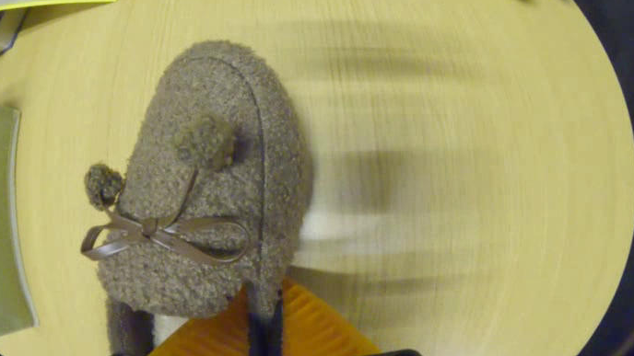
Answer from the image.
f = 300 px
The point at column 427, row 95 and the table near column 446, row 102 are 15 mm apart.
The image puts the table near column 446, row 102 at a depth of 190 mm.
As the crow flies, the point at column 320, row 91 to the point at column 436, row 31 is 114 mm.
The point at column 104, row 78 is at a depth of 194 mm.
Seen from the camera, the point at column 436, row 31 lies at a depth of 197 mm.
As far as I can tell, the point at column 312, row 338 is 94 mm from the camera.
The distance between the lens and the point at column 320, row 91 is 191 mm.
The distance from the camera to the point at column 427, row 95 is 191 mm.
